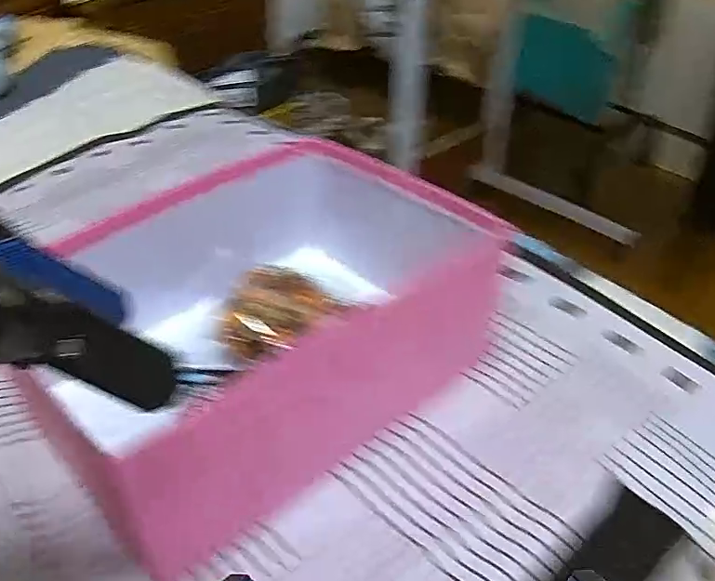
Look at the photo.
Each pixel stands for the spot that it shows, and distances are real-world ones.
Based on this photo, what's the distance between pixel (x=162, y=11) and pixel (x=99, y=96)? No need to be exact.
41 centimeters.
Based on this photo, what's the distance between pixel (x=551, y=158) and pixel (x=20, y=320)? No need to be exact.
146 centimeters.
Based on this photo, what's the distance between pixel (x=514, y=190) and pixel (x=86, y=460)? No need to be exact.
123 centimeters.
What's the distance to pixel (x=86, y=460) from the camera position? No need to be exact.
30 centimeters.
How far is pixel (x=99, y=96) from me, looking through this camera? No need to be exact.
91 centimeters.
